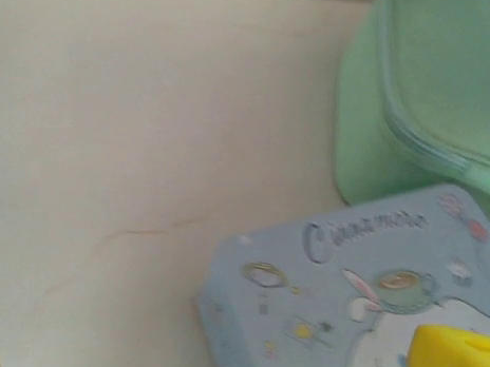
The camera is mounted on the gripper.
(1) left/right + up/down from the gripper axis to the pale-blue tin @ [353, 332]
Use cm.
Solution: 7 to the right, 7 down
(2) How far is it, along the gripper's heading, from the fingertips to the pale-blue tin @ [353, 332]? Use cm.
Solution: 8
